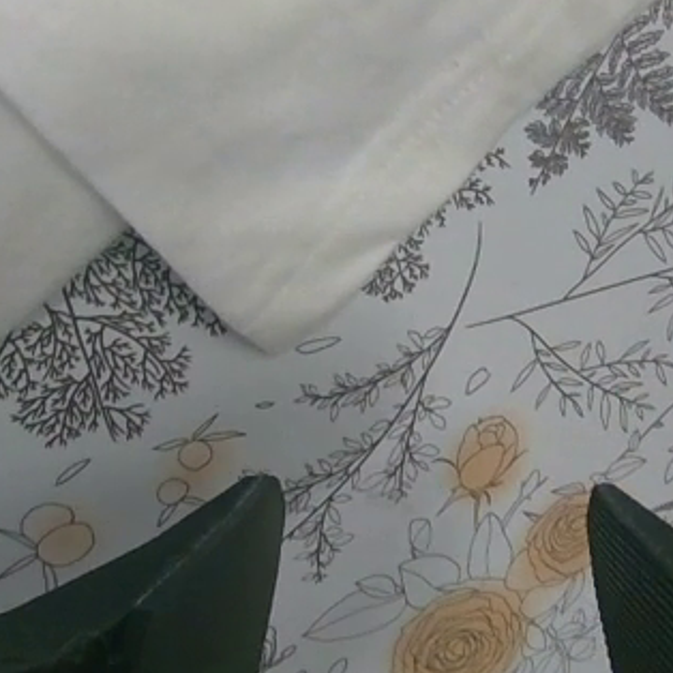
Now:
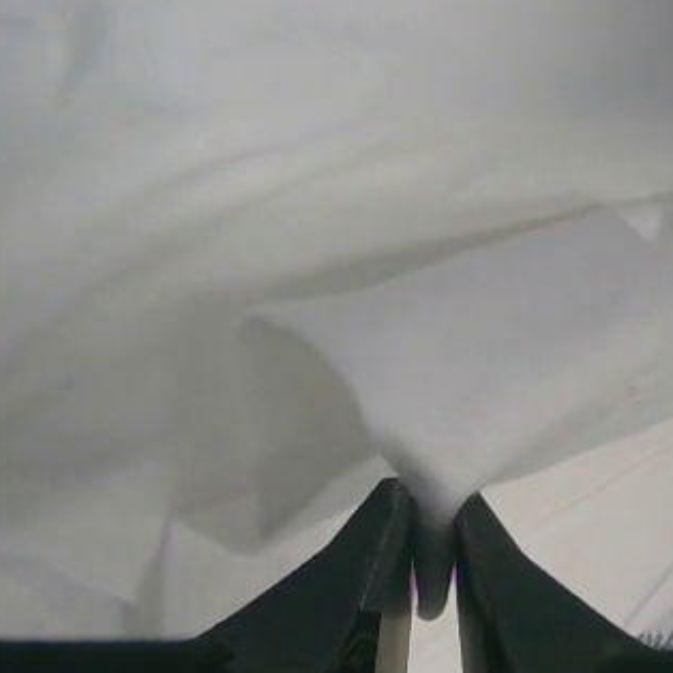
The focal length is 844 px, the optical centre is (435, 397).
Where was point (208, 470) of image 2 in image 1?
out of view
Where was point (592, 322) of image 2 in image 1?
out of view
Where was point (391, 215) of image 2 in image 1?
out of view
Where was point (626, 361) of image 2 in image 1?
out of view
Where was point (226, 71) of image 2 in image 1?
out of view
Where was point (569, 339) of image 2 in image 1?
out of view
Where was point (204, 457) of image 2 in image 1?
out of view
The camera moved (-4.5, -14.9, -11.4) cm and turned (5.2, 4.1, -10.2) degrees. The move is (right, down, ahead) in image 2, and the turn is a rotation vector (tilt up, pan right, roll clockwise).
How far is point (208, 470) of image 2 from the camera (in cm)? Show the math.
Match in image 1: out of view, so can't triangulate
Estimated depth ≈ 19.2 cm
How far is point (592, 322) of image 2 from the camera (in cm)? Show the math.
Match in image 1: out of view, so can't triangulate
Estimated depth ≈ 18.3 cm
